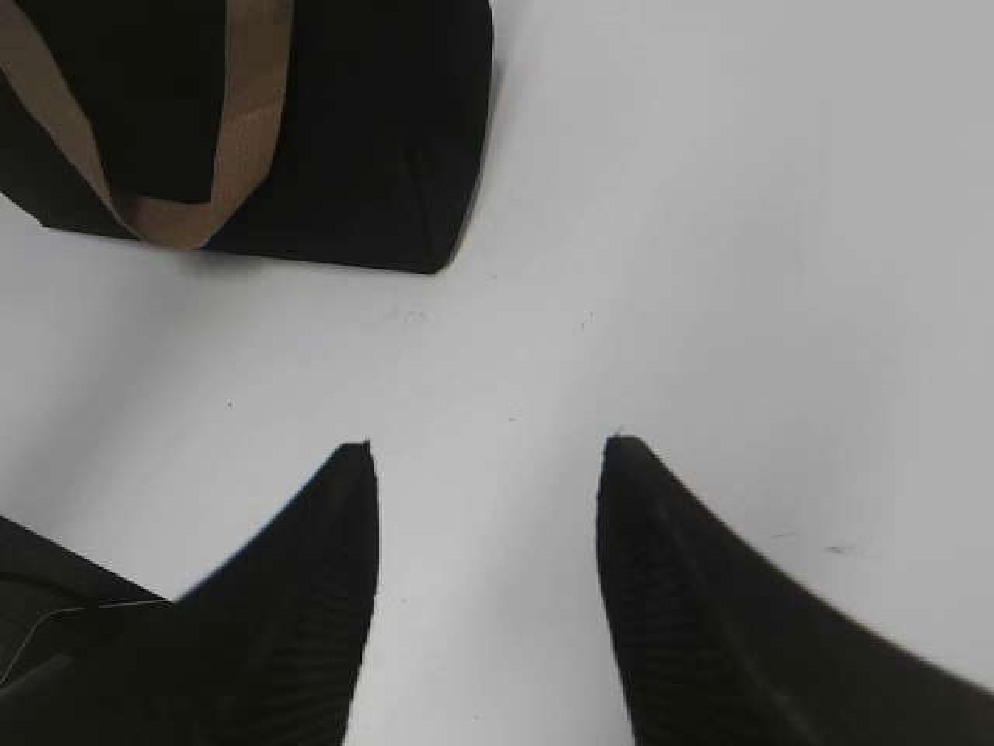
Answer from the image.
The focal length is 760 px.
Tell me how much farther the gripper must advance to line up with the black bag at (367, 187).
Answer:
27.3 cm
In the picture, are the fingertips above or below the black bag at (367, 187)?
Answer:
Below
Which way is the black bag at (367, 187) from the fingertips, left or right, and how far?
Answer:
Left: 5.6 cm
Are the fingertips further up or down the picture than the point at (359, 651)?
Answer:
Up
